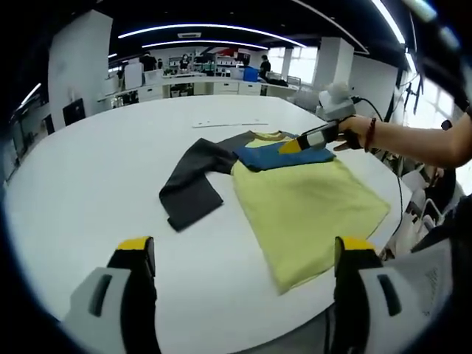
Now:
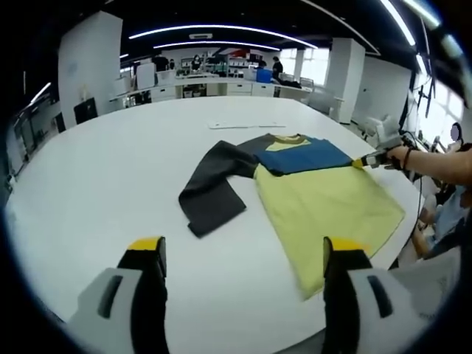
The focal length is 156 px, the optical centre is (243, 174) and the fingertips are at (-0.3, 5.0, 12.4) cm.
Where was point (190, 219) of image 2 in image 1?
[169, 214]
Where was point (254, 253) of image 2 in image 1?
[230, 246]
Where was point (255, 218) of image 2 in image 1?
[231, 213]
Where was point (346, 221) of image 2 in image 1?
[326, 216]
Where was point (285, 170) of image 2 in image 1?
[262, 166]
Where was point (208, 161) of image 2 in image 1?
[188, 158]
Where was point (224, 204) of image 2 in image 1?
[202, 199]
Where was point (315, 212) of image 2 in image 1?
[292, 206]
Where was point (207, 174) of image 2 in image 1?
[187, 170]
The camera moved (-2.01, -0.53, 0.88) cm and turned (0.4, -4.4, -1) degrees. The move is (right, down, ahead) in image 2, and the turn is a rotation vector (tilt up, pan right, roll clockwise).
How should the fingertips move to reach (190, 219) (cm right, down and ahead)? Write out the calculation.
In image 1: (169, 214)
Lens distortion: small
Corrected for the turn = (169, 214) rotated by (-0.4, 4.4, 1) degrees = (182, 213)
Parallax in x = 182 - 190 = -8 px, too small to triangulate
Depth by eye ≈ 22.3 cm
Right of the camera ≈ -8.2 cm
Down from the camera ≈ 7.1 cm
From the fingertips = (right, down, depth) - fingertips = (-8.2, 7.1, 22.3) - (-0.3, 5.0, 12.4) = (-7.9, 2.1, 9.9) cm
If I closed now, would that point be between the fingertips? no
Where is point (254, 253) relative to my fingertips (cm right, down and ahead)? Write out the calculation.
In image 1: (230, 246)
Lens distortion: too large to triangulate
Depth by eye ≈ 19.3 cm
Right of the camera ≈ 1.5 cm
Down from the camera ≈ 10.8 cm
From the fingertips = (right, down, depth) - fingertips = (1.5, 10.8, 19.3) - (-0.3, 5.0, 12.4) = (1.8, 5.8, 6.9) cm
If I closed now, would that point be between the fingertips? no
